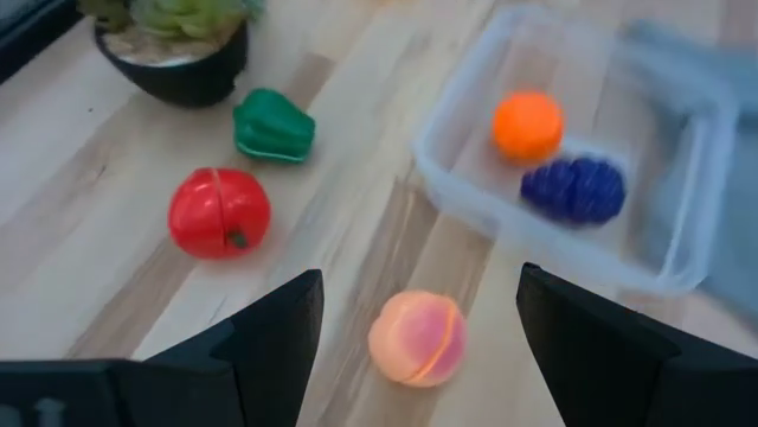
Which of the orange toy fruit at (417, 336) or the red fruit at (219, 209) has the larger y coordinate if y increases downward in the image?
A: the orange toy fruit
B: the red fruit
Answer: A
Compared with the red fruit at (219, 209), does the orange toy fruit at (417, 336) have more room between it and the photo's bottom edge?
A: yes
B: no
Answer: B
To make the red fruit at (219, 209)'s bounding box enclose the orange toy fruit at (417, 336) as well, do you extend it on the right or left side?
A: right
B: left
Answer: A
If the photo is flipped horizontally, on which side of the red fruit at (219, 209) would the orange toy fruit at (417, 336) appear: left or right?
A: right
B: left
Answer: B
